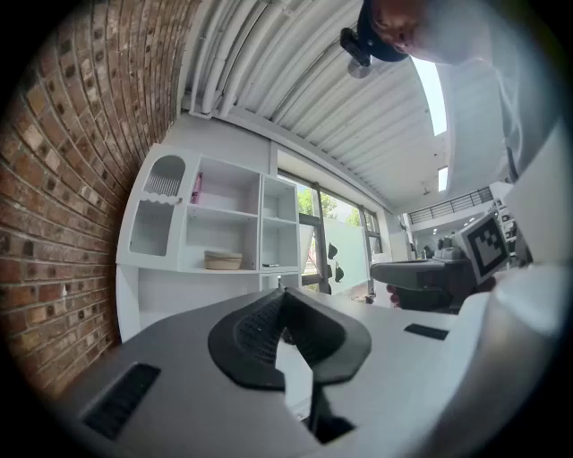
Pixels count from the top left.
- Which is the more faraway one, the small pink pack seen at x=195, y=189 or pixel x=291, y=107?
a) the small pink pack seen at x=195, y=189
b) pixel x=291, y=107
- b
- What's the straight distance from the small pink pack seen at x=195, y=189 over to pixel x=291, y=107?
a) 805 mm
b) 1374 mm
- b
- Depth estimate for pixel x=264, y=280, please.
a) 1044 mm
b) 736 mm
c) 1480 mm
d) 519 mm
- a
